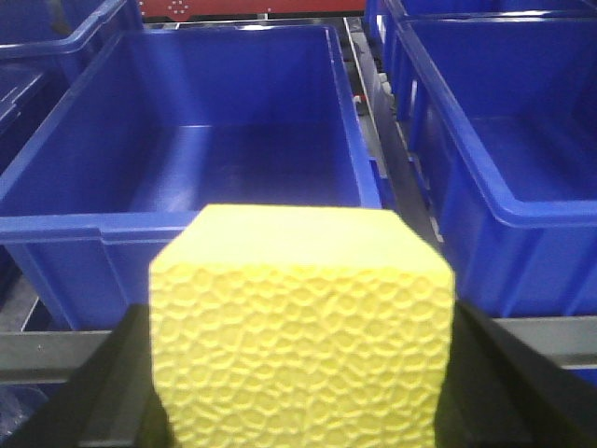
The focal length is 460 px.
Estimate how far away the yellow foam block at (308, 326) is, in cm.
8.2
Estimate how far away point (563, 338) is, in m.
0.510
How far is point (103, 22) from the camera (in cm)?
72.4
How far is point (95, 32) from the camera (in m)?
0.700
